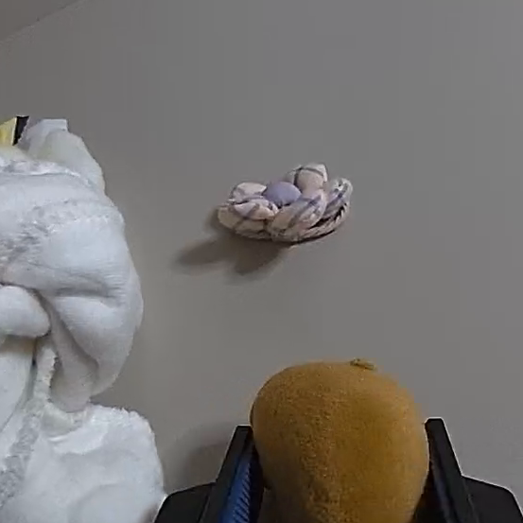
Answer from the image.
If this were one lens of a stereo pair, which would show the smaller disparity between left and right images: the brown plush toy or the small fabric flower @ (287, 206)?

the small fabric flower

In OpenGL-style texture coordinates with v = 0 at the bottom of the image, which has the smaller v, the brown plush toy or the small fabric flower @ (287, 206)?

the brown plush toy

